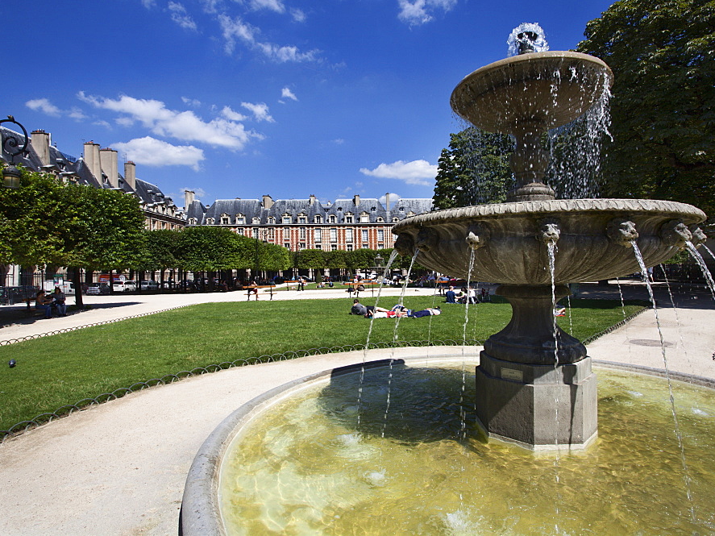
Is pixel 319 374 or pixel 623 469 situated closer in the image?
pixel 623 469

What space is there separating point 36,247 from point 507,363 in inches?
763

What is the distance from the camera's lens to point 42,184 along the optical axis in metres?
17.8

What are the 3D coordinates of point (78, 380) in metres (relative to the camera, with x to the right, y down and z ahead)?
(-4.67, 1.89, 6.62)

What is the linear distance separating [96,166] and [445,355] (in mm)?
56502

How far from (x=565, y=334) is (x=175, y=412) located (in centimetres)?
473

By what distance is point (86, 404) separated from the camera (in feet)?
17.9

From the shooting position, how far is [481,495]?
306 centimetres

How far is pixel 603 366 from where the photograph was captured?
6954 mm

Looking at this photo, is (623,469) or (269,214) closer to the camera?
(623,469)

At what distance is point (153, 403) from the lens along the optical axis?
555 centimetres

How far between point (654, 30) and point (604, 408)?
19592 mm

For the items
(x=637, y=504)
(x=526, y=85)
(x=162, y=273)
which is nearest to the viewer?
(x=637, y=504)

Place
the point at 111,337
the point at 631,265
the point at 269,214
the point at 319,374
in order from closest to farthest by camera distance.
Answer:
the point at 631,265 < the point at 319,374 < the point at 111,337 < the point at 269,214

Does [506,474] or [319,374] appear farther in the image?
[319,374]

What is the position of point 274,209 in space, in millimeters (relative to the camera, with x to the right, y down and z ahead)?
(-15967, -11112, 76956)

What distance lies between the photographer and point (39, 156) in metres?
40.7

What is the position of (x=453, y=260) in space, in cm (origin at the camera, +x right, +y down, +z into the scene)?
(90, -7, 386)

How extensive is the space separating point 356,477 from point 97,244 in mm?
22058

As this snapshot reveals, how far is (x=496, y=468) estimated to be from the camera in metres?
3.46

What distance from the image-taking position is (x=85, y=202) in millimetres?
20740

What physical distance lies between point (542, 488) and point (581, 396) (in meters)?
1.04

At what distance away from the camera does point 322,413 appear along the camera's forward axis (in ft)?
15.8
